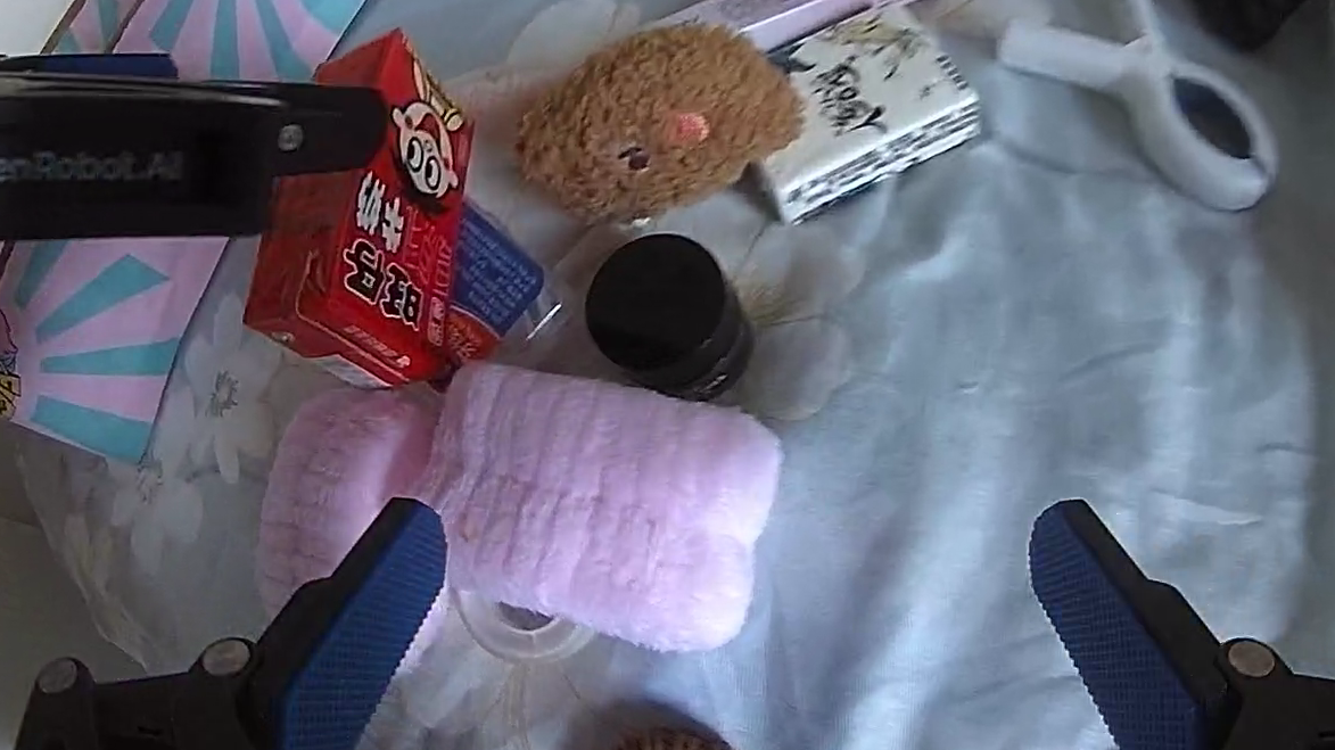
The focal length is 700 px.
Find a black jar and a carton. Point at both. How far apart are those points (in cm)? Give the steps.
Black jar: at (666, 315), depth ≈ 16.1 cm
Carton: at (370, 225), depth ≈ 14.6 cm
Gap across the image ≈ 7.2 cm
Depth gap = 16.1 − 14.6 = 1.5 cm
Distance = √(gap across the image² + depth gap²) = √(7.2² + 1.5²) = 7.4 cm
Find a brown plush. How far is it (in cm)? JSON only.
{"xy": [653, 124], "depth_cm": 15.1}
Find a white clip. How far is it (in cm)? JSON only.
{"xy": [1155, 90], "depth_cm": 16.9}
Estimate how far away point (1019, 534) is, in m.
0.149
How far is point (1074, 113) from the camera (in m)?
0.186
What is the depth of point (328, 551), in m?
0.141
